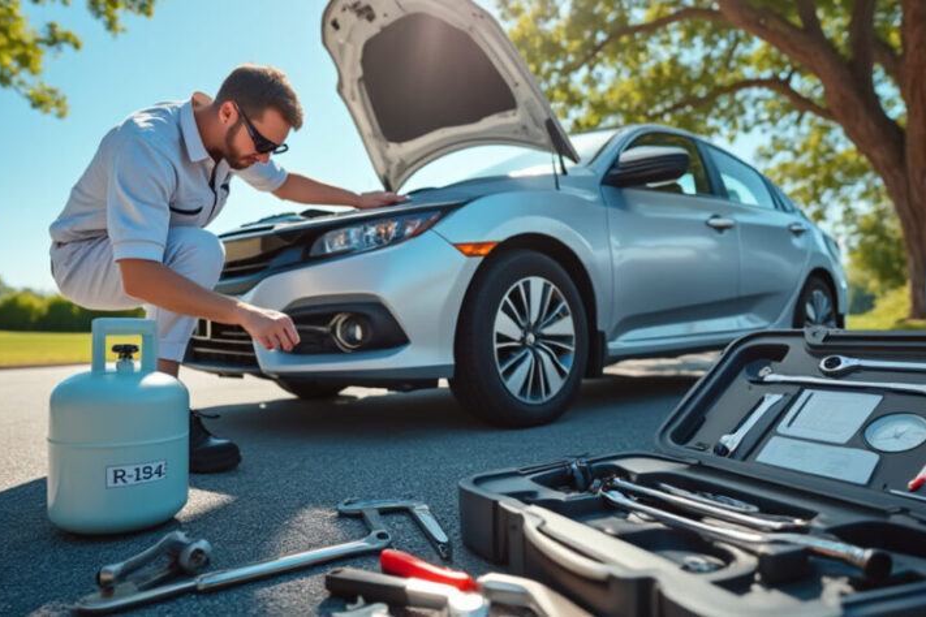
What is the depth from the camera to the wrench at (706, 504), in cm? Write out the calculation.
Edge pixels: (606, 485), (802, 529)
True size across the line of sight: about 37.5 cm
Apparent size = sqrt((802 - 606)^2 + (529 - 485)^2) = 201 px
Focal length: about 690 px
Depth = focal length * true size / apparent size = 690 * 37.5 / 201 = 128.7 cm
